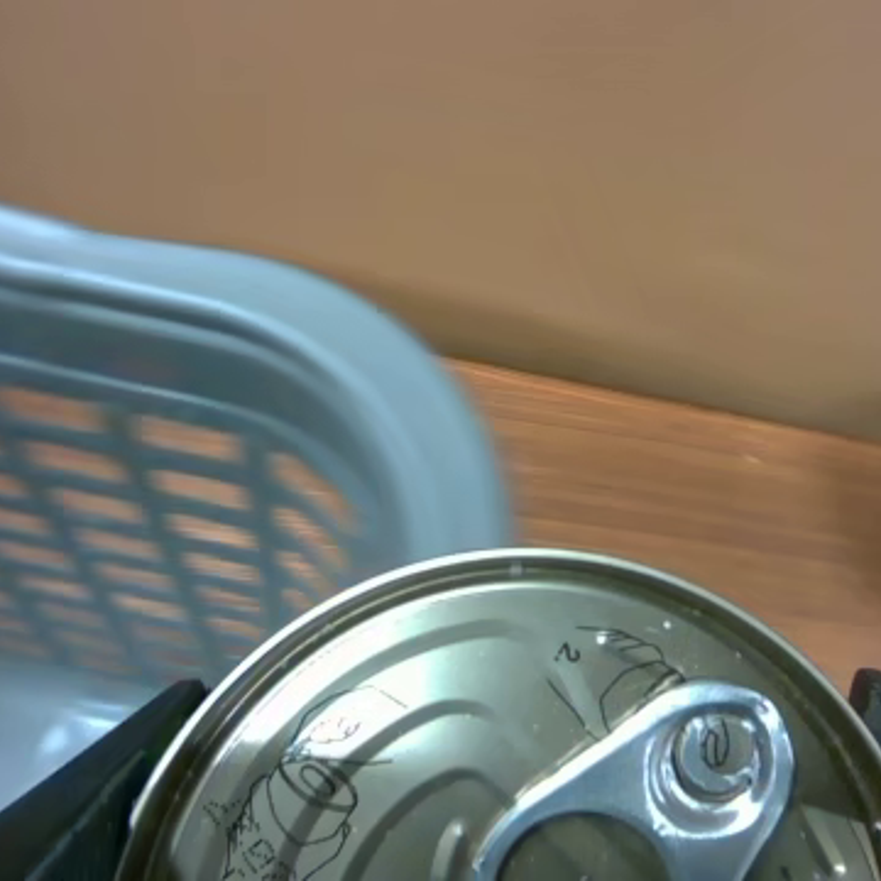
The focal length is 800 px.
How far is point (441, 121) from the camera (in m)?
0.394
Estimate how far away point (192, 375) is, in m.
0.175
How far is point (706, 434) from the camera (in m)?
0.516
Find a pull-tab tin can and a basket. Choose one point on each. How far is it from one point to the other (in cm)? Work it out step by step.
Pull-tab tin can: at (524, 713), depth ~ 8.0 cm
Basket: at (106, 439), depth ~ 19.7 cm
Difference in the image plane ~ 10.9 cm
Depth difference = 19.7 - 8.0 = 11.7 cm
Distance = sqrt(difference in the image plane**2 + depth difference**2) = sqrt(10.9**2 + 11.7**2) = 16.0 cm
